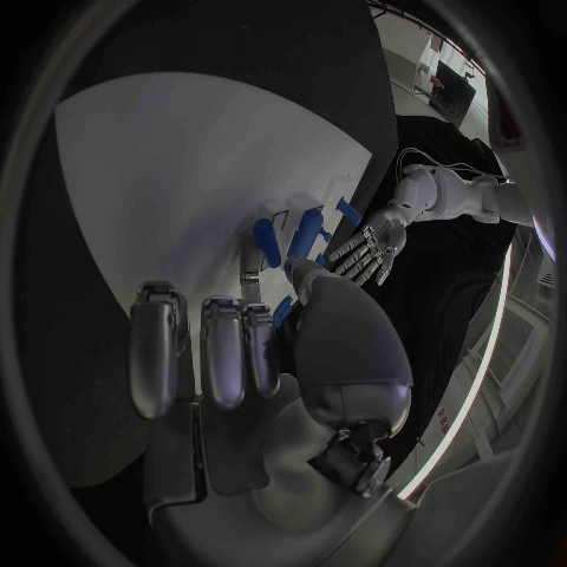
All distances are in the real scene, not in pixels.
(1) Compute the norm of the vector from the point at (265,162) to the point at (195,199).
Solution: roughly 57 millimeters
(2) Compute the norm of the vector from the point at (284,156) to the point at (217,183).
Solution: roughly 62 millimeters
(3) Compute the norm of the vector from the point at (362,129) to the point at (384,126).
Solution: roughly 151 millimeters
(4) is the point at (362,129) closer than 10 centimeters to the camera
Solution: nope
